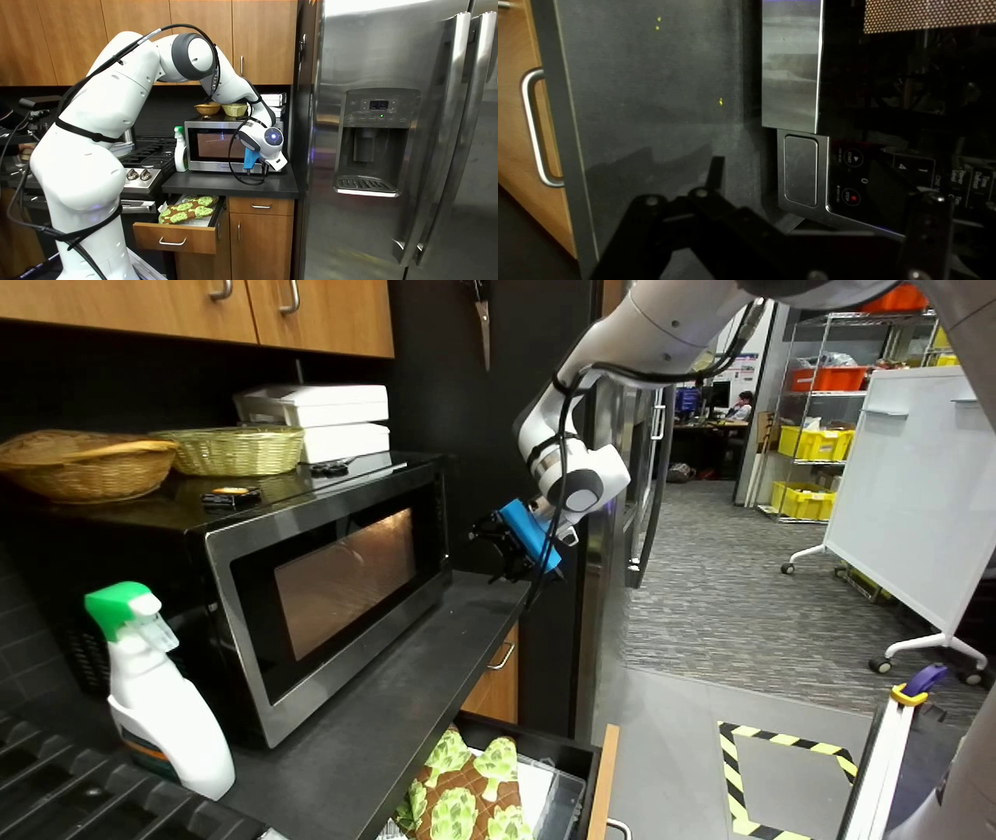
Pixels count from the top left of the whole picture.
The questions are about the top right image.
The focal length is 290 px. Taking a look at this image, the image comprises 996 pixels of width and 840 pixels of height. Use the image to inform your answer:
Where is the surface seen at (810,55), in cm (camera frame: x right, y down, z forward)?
(4.8, -6.4, 21.5)

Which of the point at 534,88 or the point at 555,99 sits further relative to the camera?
the point at 534,88

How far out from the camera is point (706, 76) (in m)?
0.23

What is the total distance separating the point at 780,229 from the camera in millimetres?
357

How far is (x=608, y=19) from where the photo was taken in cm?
17.2

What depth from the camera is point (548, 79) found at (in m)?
0.18

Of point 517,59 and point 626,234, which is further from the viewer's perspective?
point 517,59

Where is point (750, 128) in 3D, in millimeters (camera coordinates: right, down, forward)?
(3, -11, 274)

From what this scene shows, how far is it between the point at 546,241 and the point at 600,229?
35.0 centimetres

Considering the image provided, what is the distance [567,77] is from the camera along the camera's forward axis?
0.524ft

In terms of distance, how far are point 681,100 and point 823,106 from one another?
4.31 inches

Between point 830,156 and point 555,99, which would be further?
point 830,156

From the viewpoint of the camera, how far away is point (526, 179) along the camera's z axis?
45.0cm

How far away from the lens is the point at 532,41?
0.948ft

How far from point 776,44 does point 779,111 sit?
55mm

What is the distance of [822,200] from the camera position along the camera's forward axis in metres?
0.26
